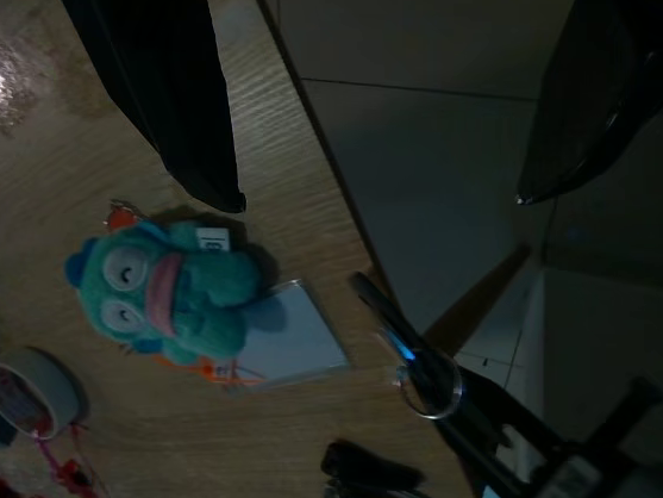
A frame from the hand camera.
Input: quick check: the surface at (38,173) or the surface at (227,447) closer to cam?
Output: The surface at (38,173).
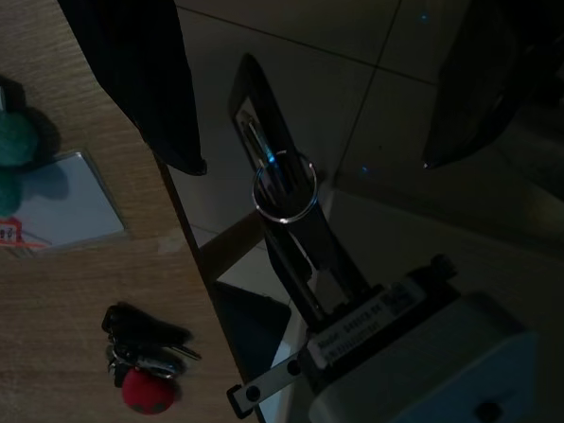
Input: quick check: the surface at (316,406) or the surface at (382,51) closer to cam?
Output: The surface at (316,406).
